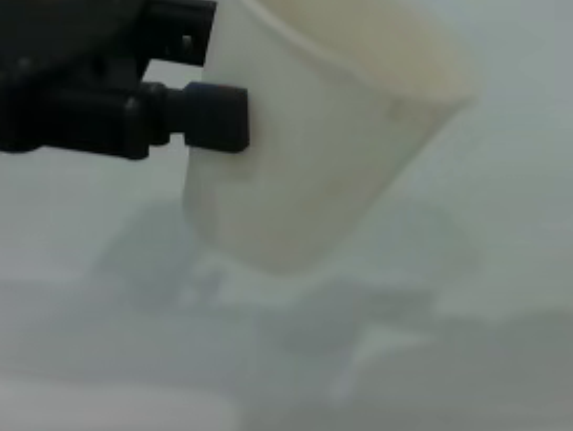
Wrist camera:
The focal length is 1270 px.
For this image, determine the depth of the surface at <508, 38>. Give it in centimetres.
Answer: 71.0 centimetres.
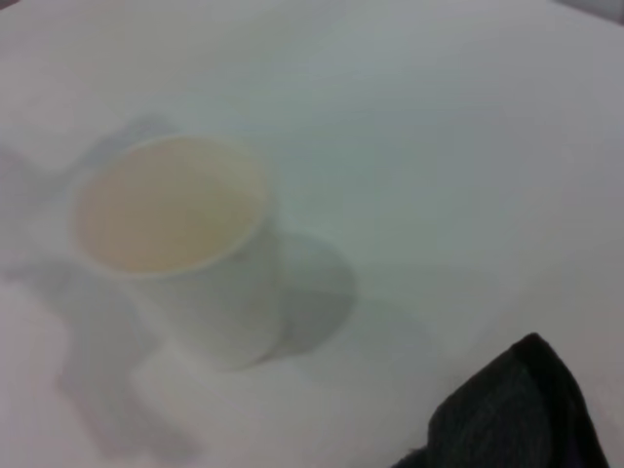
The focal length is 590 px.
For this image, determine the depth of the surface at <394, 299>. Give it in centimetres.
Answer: 27.7 centimetres.
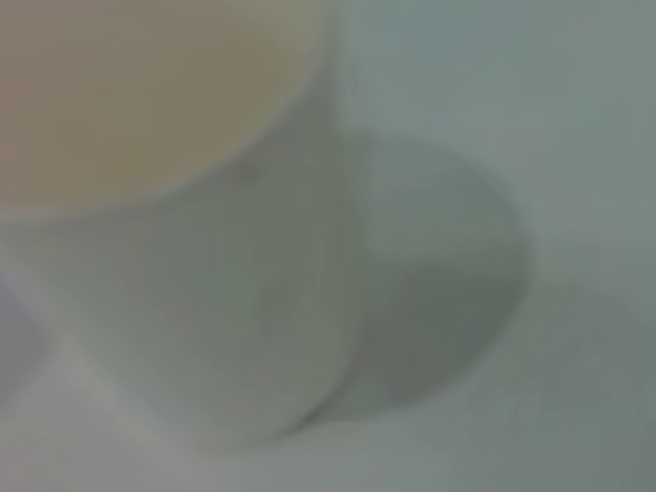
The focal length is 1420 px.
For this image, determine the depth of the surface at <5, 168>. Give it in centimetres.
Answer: 24.3 centimetres.
